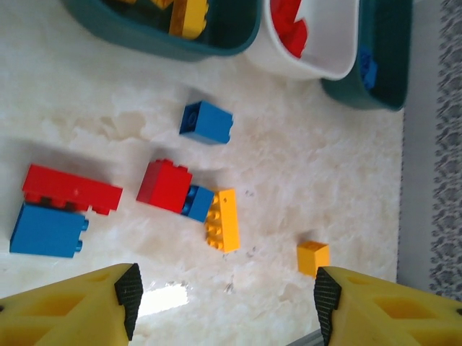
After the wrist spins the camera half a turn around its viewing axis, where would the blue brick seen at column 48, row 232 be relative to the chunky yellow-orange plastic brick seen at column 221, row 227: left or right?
right
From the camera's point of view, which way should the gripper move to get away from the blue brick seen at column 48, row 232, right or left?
right
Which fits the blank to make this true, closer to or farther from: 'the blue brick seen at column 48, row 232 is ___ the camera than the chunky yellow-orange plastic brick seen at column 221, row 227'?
closer to
